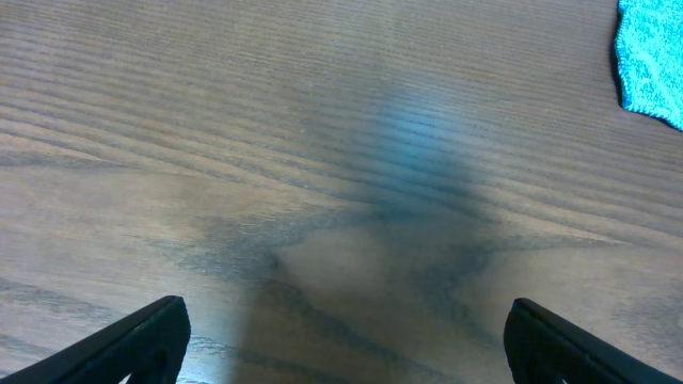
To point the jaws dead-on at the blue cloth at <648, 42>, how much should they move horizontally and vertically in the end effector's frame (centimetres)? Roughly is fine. Right by 20 cm / up by 6 cm.
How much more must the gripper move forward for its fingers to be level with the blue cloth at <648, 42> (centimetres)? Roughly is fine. 18 cm.
